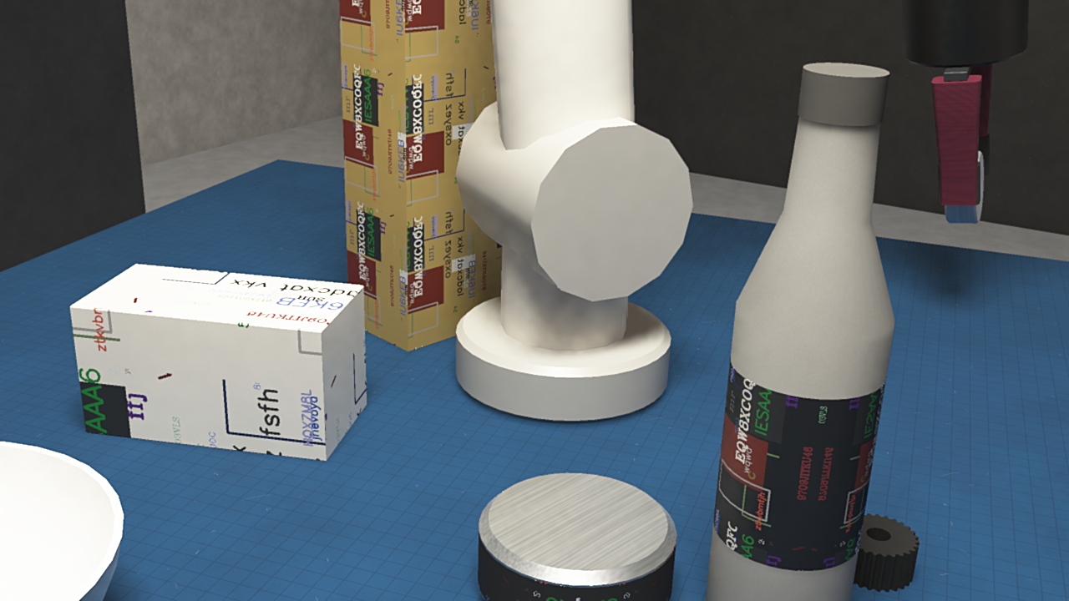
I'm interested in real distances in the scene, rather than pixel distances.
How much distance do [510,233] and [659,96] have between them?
3093mm

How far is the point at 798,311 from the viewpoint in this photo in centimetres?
40.9

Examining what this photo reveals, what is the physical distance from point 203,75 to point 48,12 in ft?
8.736

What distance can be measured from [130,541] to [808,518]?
304 mm

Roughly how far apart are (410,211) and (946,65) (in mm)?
356

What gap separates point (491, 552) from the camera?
1.518 ft

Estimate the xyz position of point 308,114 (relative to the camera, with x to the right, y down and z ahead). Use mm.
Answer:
(-830, -682, 4125)

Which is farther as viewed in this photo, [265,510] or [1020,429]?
[1020,429]

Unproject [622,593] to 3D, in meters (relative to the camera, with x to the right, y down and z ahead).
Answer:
(0.035, 0.117, 0.449)

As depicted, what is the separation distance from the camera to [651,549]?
0.461 m

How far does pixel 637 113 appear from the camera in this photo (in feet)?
12.071

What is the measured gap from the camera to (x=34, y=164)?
43.41 inches

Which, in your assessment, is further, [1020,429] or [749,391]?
[1020,429]

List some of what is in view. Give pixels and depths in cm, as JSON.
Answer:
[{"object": "box", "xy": [222, 360], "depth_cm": 57.9}, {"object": "can", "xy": [575, 542], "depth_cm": 46.5}]

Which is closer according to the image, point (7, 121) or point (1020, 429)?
point (1020, 429)

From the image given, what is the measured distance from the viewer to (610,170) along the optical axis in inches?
23.47

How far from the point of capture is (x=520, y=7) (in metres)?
0.580

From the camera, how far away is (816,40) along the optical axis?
3316mm
